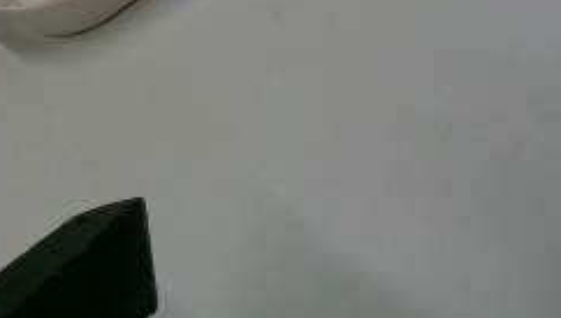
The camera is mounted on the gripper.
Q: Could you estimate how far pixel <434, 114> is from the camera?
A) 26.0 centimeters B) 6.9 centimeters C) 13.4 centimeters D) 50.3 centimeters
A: C) 13.4 centimeters
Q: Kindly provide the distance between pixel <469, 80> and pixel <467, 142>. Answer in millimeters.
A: 22 millimeters.
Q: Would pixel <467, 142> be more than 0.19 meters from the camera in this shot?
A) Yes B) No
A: B) No
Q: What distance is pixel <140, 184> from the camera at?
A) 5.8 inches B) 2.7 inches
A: A) 5.8 inches
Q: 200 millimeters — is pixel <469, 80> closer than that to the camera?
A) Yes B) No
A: A) Yes
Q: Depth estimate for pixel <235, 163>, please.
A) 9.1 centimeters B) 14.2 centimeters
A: B) 14.2 centimeters
